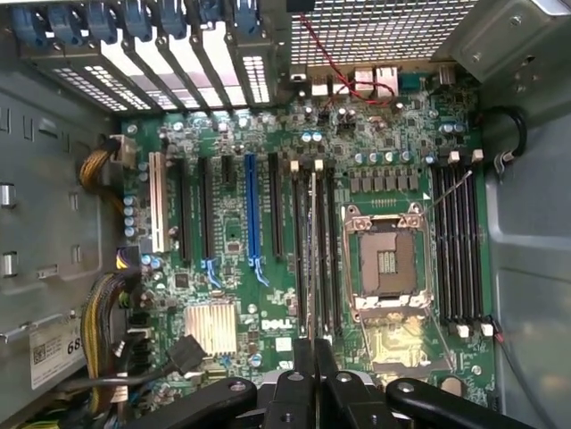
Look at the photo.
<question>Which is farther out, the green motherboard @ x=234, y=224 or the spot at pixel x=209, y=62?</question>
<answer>The green motherboard @ x=234, y=224.</answer>
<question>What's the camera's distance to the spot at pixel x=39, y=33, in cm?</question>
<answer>19.9 cm.</answer>
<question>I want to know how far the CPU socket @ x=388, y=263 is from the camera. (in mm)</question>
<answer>313 mm.</answer>
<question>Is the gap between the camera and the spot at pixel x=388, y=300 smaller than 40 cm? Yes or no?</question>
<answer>Yes.</answer>
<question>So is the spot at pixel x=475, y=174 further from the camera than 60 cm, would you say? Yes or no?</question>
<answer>No.</answer>
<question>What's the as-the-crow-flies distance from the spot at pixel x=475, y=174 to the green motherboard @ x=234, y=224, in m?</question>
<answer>0.221 m.</answer>
